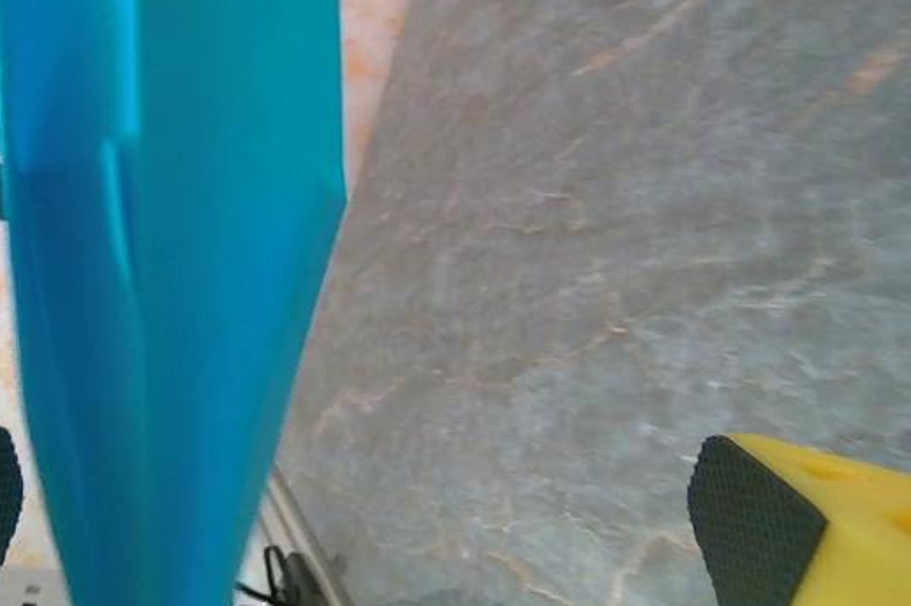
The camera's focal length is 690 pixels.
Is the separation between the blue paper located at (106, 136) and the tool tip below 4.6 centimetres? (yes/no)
no
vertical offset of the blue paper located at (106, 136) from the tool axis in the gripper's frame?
3.6 centimetres up
